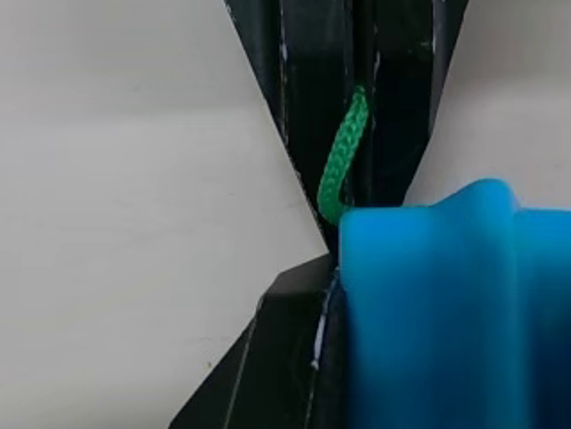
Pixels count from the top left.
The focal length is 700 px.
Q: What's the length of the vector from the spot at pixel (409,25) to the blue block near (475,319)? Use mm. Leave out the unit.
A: 35
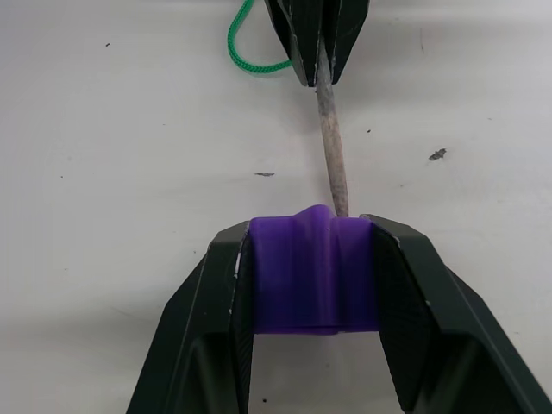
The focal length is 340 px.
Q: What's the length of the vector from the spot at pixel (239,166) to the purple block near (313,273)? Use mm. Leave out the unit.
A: 48
